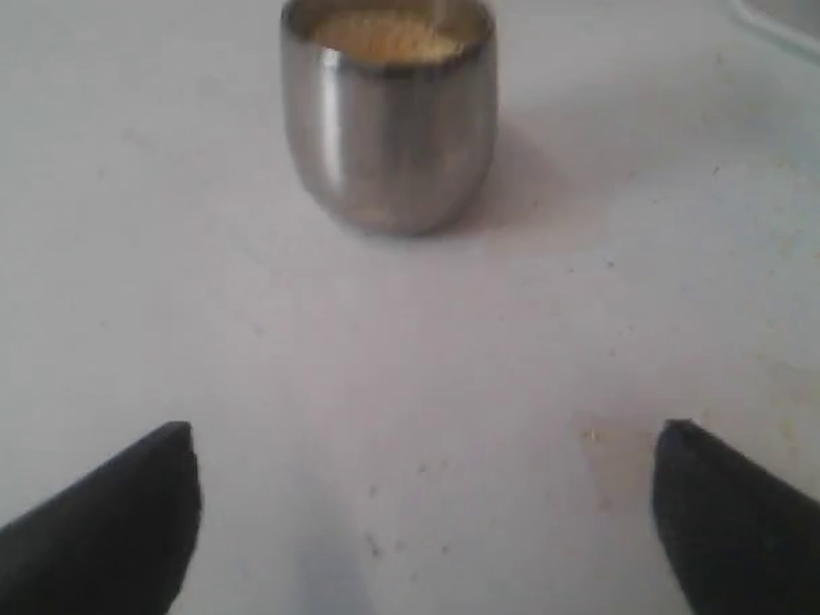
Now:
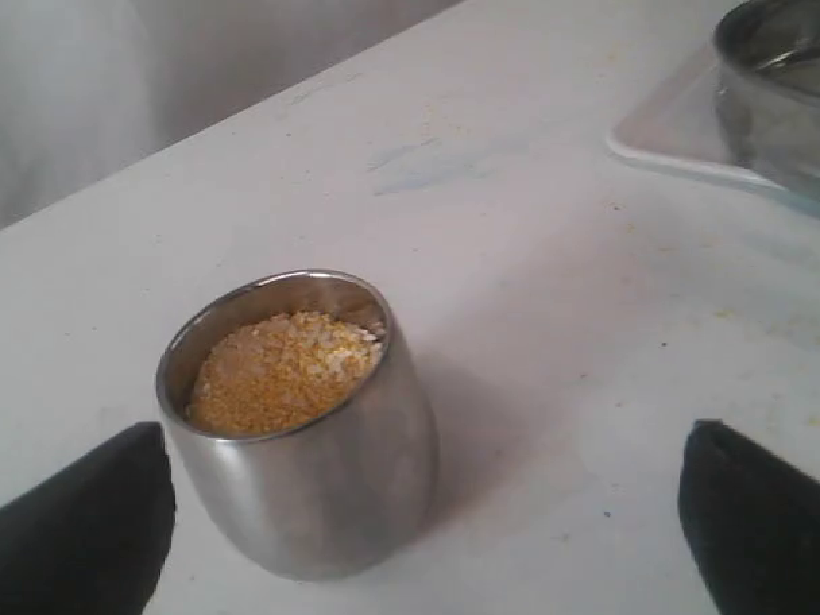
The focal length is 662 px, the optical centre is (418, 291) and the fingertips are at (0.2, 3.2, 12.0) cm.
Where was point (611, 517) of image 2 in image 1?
[613, 268]
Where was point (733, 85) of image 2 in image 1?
out of view
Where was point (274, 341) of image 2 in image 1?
[380, 31]
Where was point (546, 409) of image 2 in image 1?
[589, 186]
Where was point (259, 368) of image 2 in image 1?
[364, 41]
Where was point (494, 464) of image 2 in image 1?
[529, 209]
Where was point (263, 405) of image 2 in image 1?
[364, 56]
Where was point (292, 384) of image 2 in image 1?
[390, 56]
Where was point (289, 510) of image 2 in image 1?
[359, 147]
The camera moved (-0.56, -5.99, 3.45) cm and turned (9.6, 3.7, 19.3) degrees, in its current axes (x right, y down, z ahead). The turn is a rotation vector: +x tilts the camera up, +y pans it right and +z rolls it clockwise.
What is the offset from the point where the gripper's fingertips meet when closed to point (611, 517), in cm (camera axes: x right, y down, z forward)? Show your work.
Same point in image 1: (613, 268)
Lens distortion: small
Corrected for the turn = (613, 268) rotated by (-9.6, -3.7, -19.3) degrees = (568, 321)
Disparity in y = 321 - 517 = -196 px
Pixels from centre = 321 - 291 = 30 px
Depth = (focal length · move down - pixels from centre · move ahead) / disparity = (662 · (-5.99) - 30 · 3.45) / (-196) = (-3965.38 - 103.5) / (-196) = -4068.88 / (-196) = 20.8 cm
Right of the camera = (x - centre x) · depth / focal length = (611 - 418) · 20.8 / 662 = 6.1 cm
Down from the camera = (y - centre y) · depth / focal length = (517 - 291) · 20.8 / 662 = 7.1 cm
From the fingertips = (right, down, depth) - fingertips = (6.1, 7.1, 20.8) - (0.2, 3.2, 12.0) = (5.9, 3.9, 8.8) cm
Is that point where the fingertips would close? no
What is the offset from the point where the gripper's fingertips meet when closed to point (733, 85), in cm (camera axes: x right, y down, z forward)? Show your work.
Same point in image 1: out of view, so can't triangulate
Depth by eye ≈ 30.8 cm
Right of the camera ≈ 14.4 cm
Down from the camera ≈ -9.4 cm
From the fingertips = (right, down, depth) - fingertips = (14.4, -9.4, 30.8) - (0.2, 3.2, 12.0) = (14.2, -12.6, 18.8) cm
Is that point where the fingertips would close? no
